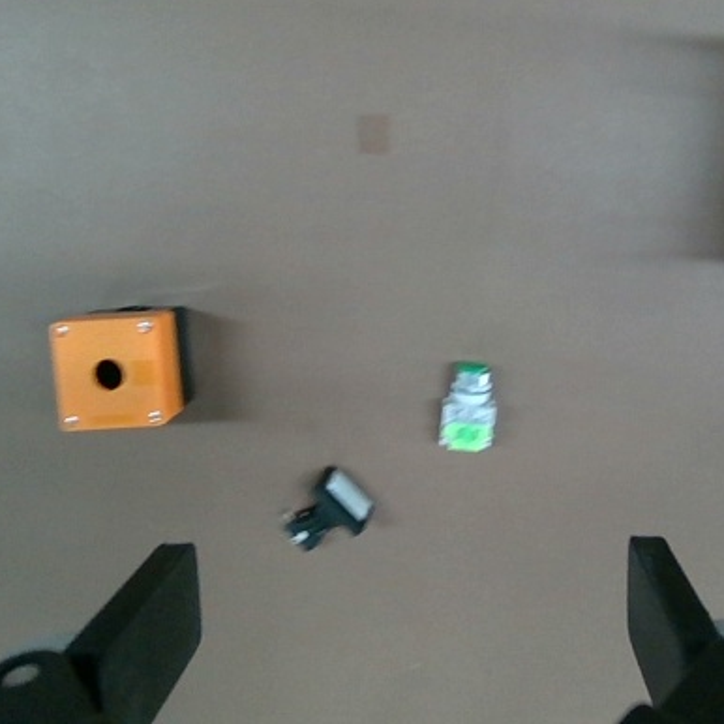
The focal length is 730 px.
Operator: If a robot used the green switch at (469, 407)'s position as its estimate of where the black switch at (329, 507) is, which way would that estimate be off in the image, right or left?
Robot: right
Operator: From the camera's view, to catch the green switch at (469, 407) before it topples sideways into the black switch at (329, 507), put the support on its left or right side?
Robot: left
